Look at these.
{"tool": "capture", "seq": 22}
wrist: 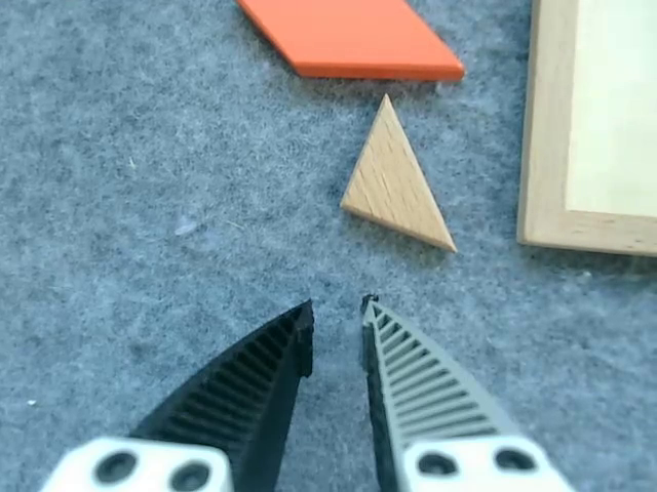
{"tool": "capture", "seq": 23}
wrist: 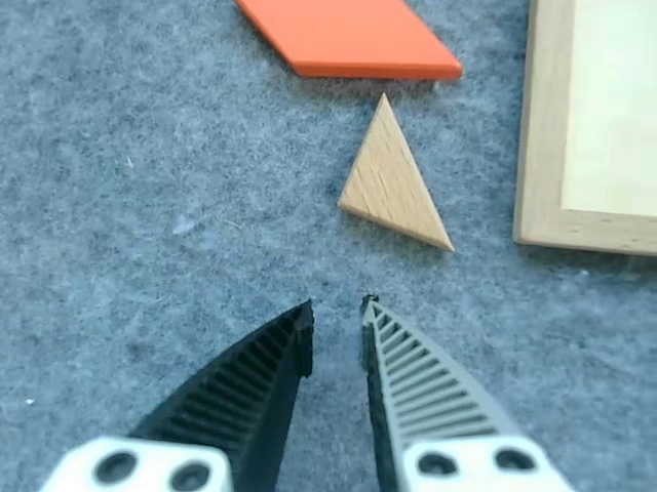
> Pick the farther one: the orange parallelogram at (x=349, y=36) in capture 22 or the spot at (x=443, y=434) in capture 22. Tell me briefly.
The orange parallelogram at (x=349, y=36) in capture 22 lies farther out.
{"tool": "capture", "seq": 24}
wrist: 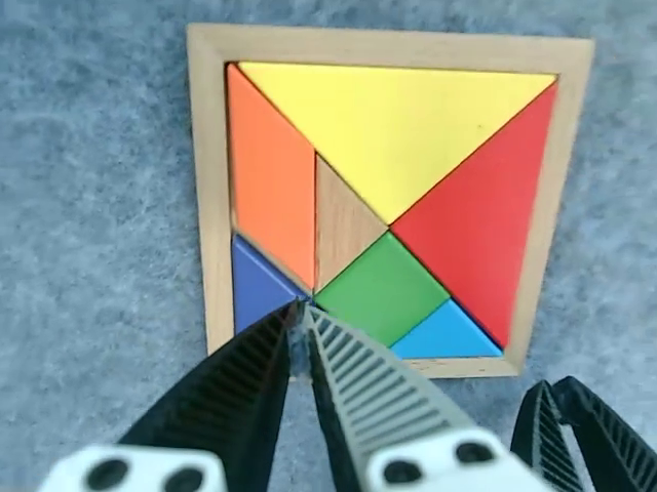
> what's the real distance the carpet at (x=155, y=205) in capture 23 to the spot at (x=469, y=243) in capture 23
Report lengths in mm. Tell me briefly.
Around 97 millimetres.
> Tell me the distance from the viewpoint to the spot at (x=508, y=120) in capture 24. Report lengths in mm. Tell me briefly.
Around 151 millimetres.
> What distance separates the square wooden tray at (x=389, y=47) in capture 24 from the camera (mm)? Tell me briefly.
Close to 141 millimetres.
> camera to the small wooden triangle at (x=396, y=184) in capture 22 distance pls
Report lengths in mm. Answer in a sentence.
The camera is 129 millimetres from the small wooden triangle at (x=396, y=184) in capture 22.
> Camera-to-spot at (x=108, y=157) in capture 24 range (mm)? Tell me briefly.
Approximately 153 millimetres.
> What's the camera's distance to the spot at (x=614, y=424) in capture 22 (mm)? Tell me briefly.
Around 123 millimetres.
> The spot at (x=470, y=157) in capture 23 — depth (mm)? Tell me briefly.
Its depth is about 135 millimetres.
